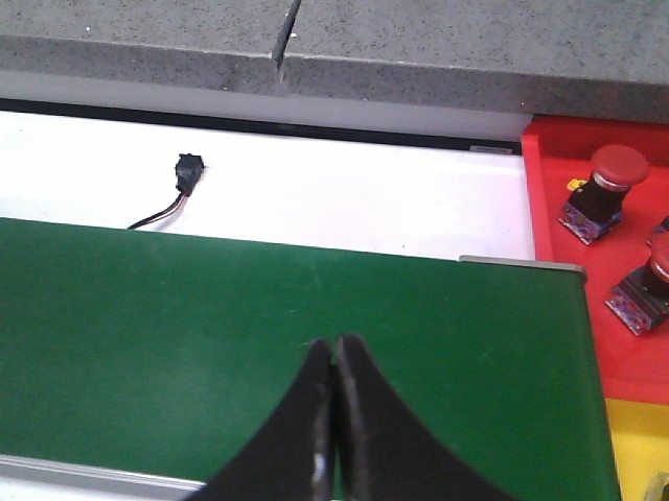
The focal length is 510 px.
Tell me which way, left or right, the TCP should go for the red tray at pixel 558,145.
Right
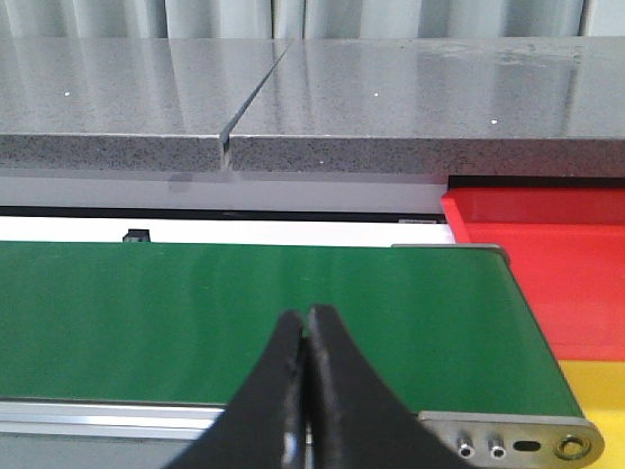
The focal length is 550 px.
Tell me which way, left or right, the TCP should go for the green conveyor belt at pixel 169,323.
Left
